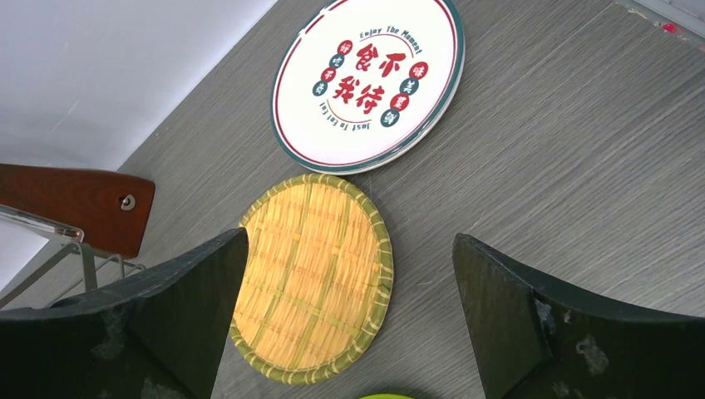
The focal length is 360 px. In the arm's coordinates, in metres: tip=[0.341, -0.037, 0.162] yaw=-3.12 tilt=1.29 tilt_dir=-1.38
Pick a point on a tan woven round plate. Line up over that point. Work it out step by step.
Tan woven round plate: pixel (319, 272)
Where the gripper would land: (449, 284)
Gap right in the picture ≈ -0.111 m
Gap up in the picture ≈ 0.016 m
Picture right, in the arm's axes = (cos(yaw), sin(yaw)) = (cos(-3.12), sin(-3.12)) = (-1.000, -0.022)
Picture up, in the arm's axes = (-sin(yaw), cos(yaw)) = (0.022, -1.000)
Move = gap right · picture right + gap up · picture up = -0.111 · (-1.000, -0.022) + 0.016 · (0.022, -1.000) = (0.111, -0.014) m
Goal = tip + move = (0.341, -0.037) + (0.111, -0.014) = (0.452, -0.051) m
Length of the move = √(0.111² + (-0.014)²) = 0.112 m
Lined up to begin with (within 0.02 m)? 0.112 ≥ 0.02, so no
